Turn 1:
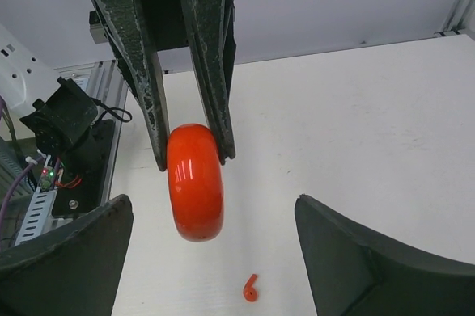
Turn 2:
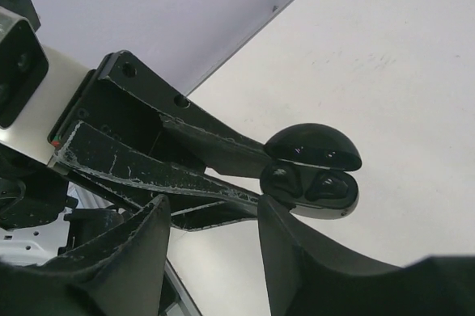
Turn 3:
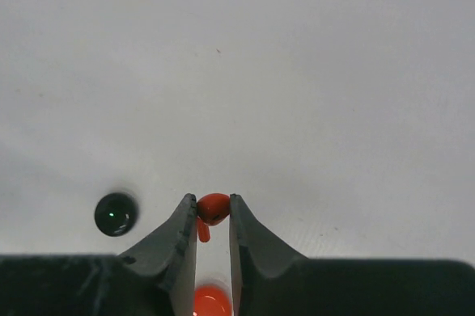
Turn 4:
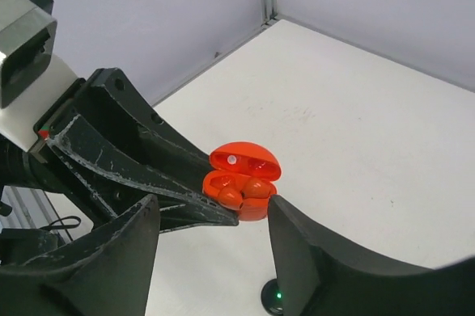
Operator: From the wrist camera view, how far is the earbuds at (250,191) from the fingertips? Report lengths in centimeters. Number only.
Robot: 5.1
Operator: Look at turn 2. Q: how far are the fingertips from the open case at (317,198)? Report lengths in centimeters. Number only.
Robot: 4.9
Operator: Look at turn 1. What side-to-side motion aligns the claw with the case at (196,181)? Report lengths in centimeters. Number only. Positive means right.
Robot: -0.6
